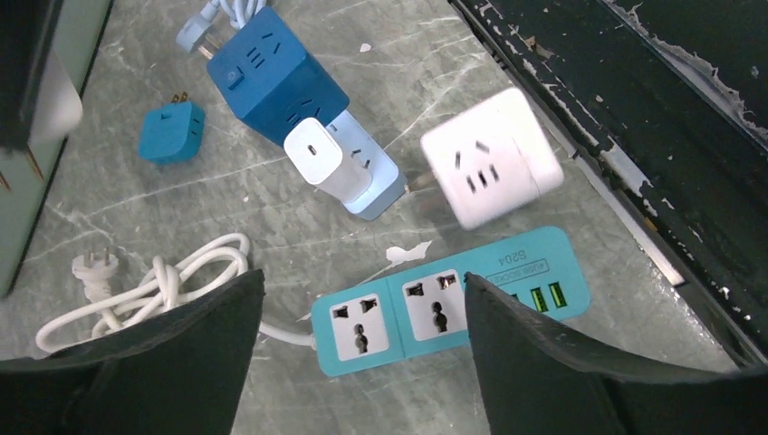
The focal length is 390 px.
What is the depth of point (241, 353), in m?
0.102
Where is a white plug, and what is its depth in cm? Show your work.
Position in the image: (489, 154)
Edge pixels: (440, 185), (542, 133)
Apparent size = sqrt((542 - 440)**2 + (185 - 133)**2) = 114 px
Actual size ~ 5.6 cm
Depth = focal length * actual size / apparent size = 390 * 5.6 / 114 = 19.2 cm
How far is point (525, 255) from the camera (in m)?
0.210
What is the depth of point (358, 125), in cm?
27.3
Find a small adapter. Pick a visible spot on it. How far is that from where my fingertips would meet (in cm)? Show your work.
Where the fingertips would meet: pixel (366, 266), depth ~ 14.9 cm
Small adapter: pixel (337, 156), depth ~ 22.3 cm
Ahead = object depth - fingertip depth = 22.3 - 14.9 = 7.4 cm
Right of the fingertips ~ -2.0 cm
Down from the fingertips ~ -5.4 cm
Straight-line distance = sqrt(ahead**2 + right**2 + down**2) = sqrt(7.4**2 + (-2.0)**2 + (-5.4)**2) = 9.4 cm
